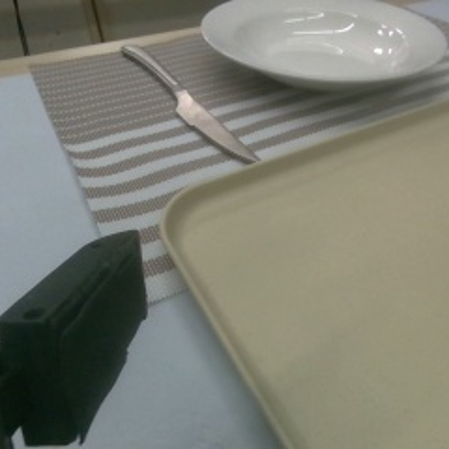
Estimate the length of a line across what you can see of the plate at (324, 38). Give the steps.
True size ≈ 19.3 cm
Edges: (210, 44), (446, 44)
Apparent size = 446 − 210 = 236 px
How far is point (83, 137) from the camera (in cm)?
28.0
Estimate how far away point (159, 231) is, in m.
0.201
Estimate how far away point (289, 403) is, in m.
0.156
